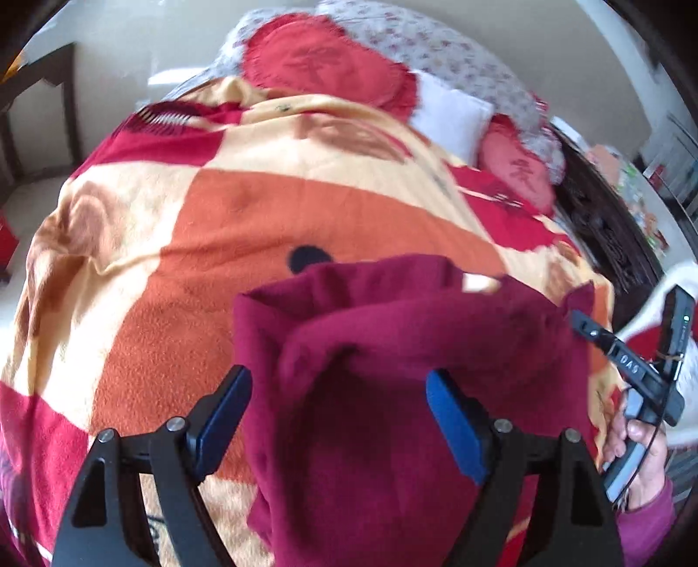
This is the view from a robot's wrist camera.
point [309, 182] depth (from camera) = 22.3 cm
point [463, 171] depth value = 43.2 cm
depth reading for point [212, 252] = 17.7 cm
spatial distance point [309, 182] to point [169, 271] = 14.0 cm
